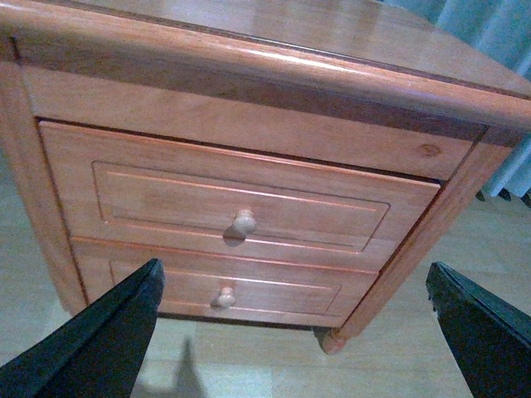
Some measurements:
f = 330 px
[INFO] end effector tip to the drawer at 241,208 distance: 23.2 cm
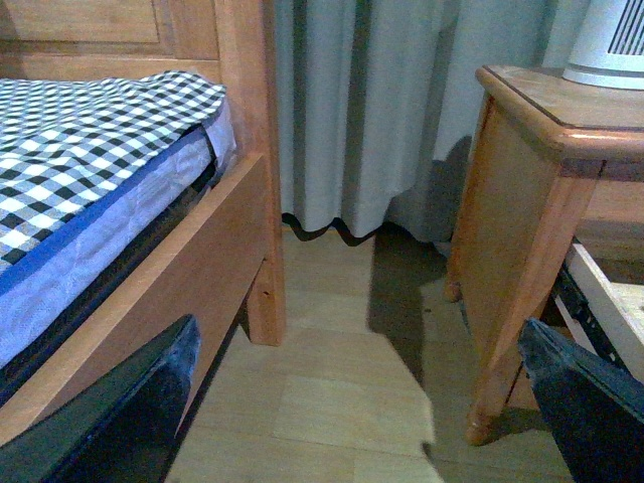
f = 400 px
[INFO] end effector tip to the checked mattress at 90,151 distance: 28.1 cm
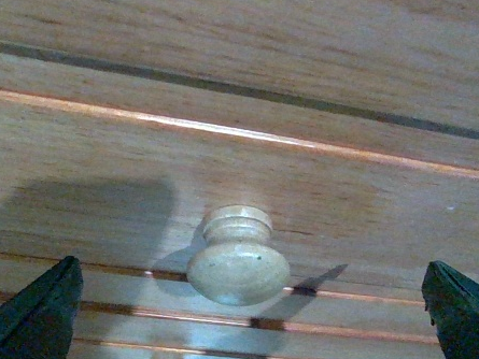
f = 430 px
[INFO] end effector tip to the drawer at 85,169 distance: 4.5 cm
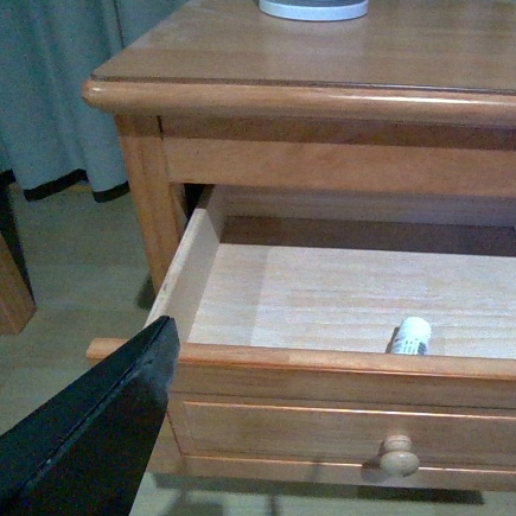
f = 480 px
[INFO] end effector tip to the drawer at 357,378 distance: 18.2 cm
